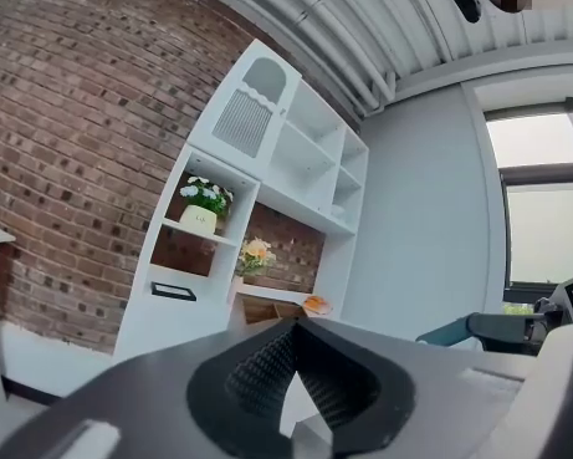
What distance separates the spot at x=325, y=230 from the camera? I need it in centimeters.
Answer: About 120.5 centimeters
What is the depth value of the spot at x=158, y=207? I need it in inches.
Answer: About 19.6 inches
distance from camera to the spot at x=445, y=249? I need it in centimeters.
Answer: About 93.2 centimeters
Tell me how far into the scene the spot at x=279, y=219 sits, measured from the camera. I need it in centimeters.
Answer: About 114.8 centimeters
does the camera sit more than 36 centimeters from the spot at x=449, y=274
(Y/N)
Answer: Y
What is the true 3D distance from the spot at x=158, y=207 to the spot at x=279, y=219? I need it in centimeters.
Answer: About 73.0 centimeters
